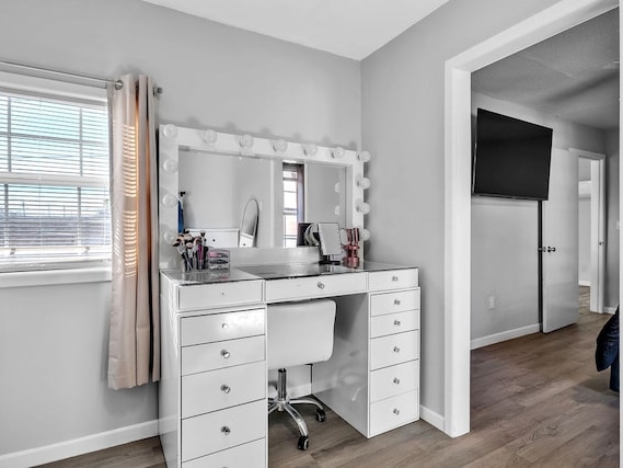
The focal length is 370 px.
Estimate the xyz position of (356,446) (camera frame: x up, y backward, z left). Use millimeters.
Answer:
(-1183, -2084, -248)

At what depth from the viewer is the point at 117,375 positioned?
197cm

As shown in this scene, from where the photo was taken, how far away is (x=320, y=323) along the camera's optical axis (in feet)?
6.92

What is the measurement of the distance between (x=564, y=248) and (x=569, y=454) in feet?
9.64

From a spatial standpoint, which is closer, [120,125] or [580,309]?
[120,125]

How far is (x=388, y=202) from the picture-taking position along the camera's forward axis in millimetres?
2681

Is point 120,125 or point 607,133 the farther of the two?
point 607,133

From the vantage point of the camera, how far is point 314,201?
8.77ft

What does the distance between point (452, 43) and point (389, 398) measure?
2.11 m

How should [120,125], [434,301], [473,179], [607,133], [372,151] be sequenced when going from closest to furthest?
[120,125]
[434,301]
[372,151]
[473,179]
[607,133]

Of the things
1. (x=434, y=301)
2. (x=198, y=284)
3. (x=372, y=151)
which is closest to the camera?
(x=198, y=284)

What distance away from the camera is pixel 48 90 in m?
1.90

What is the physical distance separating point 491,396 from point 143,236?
2568 millimetres

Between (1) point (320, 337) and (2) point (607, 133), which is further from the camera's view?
(2) point (607, 133)

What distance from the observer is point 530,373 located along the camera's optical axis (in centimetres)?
309

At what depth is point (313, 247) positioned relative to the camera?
2.66 m

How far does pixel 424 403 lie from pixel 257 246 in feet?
4.81

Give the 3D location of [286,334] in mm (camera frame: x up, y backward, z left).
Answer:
(-552, -2037, 140)

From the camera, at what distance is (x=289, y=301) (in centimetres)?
215

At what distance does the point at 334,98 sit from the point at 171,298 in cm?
191

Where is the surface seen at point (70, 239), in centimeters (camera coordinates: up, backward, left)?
(-3, -199, 132)

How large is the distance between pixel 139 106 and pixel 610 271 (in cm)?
591

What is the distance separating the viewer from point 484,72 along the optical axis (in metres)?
3.09
